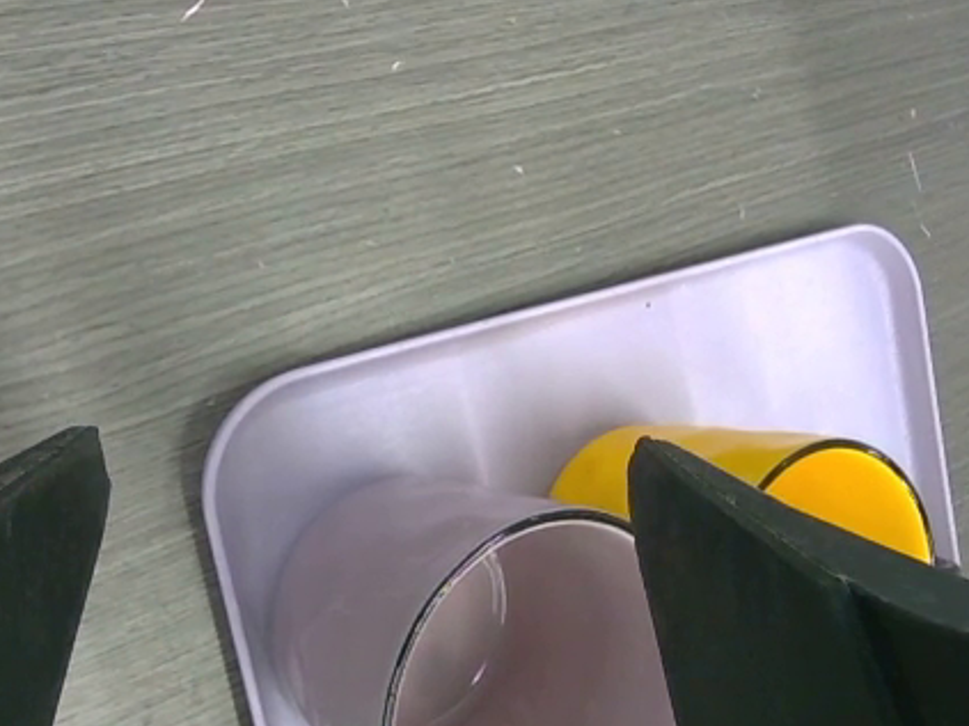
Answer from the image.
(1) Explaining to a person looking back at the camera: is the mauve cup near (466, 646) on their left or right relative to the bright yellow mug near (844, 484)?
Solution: right
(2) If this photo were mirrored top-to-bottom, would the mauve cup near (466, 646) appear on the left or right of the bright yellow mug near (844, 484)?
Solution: left
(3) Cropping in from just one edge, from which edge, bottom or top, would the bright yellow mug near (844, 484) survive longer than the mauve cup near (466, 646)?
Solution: bottom
